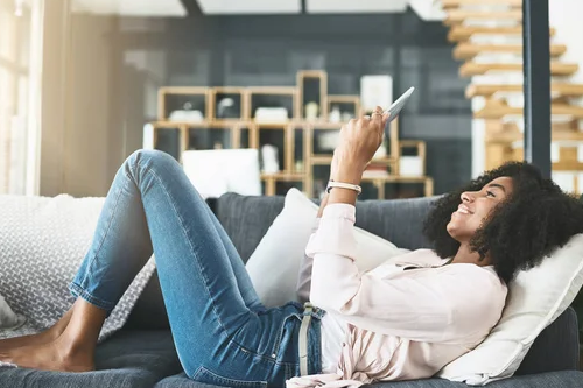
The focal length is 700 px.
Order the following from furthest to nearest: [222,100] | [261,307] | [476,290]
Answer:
[222,100], [261,307], [476,290]

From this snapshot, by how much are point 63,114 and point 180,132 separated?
1.10 metres

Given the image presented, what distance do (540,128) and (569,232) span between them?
3.98 ft

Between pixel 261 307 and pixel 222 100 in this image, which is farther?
pixel 222 100

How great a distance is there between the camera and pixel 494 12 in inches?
150

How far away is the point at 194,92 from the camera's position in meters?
4.09

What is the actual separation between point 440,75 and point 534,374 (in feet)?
9.10

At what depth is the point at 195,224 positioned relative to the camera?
1563 millimetres

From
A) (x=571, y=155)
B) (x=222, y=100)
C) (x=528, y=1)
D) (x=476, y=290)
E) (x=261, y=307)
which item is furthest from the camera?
(x=222, y=100)

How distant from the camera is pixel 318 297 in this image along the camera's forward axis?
1389 mm

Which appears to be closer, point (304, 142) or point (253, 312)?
point (253, 312)

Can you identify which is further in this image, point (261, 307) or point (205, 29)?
point (205, 29)

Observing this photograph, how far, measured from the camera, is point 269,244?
2.04 metres

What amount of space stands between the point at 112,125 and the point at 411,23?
5.88 feet

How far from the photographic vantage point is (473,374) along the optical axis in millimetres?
1448

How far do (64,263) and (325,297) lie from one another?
1006 mm

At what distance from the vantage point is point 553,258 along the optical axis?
1.51m

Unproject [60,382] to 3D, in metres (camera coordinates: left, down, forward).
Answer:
(0.47, 0.39, 1.43)

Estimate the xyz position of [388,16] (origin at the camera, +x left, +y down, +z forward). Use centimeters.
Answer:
(-56, -103, 408)

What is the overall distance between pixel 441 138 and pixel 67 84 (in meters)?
2.06

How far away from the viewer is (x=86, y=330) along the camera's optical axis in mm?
1613

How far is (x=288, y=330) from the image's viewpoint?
5.01 feet

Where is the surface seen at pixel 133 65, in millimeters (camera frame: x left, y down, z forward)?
(899, -730, 3998)
